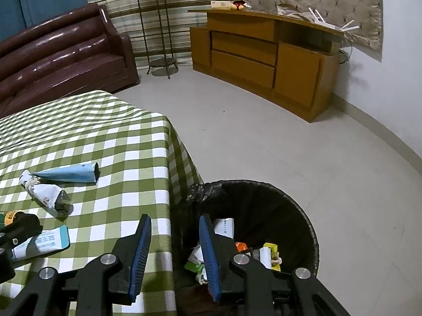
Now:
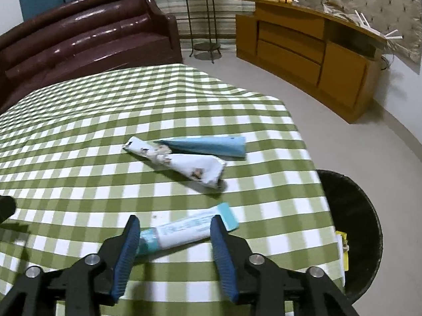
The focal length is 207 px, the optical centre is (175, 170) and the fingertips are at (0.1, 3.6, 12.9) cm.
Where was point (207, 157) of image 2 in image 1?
[52, 186]
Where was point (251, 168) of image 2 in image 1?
[97, 192]
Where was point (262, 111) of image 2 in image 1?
[134, 131]
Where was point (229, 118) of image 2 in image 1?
[98, 144]
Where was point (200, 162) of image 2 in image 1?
[47, 190]
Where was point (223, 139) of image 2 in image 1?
[78, 167]
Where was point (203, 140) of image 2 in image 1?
[64, 169]
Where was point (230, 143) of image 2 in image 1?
[81, 170]
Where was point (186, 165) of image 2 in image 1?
[41, 194]
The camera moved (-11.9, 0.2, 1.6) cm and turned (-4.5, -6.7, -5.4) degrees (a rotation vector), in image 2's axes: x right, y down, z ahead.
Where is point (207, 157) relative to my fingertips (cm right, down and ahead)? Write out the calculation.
In image 1: (52, 186)
Lens distortion: too large to triangulate
Estimated depth ≈ 16.7 cm
Right of the camera = (x − centre x) × depth ÷ focal length = (207 − 175) × 16.7 ÷ 207 = 2.6 cm
Down from the camera = (y − centre y) × depth ÷ focal length = (157 − 170) × 16.7 ÷ 207 = -1.0 cm
Offset = (right, down, depth) − fingertips = (2.6, -1.0, 16.7) − (0.1, 3.6, 12.9) = (2.5, -4.6, 3.8) cm
Would the fingertips close on that exact spot? no
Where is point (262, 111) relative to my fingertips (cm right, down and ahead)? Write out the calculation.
In image 1: (134, 131)
Lens distortion: too large to triangulate
Estimated depth ≈ 22.2 cm
Right of the camera ≈ 10.3 cm
Down from the camera ≈ -7.1 cm
Offset = (right, down, depth) − fingertips = (10.3, -7.1, 22.2) − (0.1, 3.6, 12.9) = (10.2, -10.7, 9.3) cm
Would the fingertips close on that exact spot? no
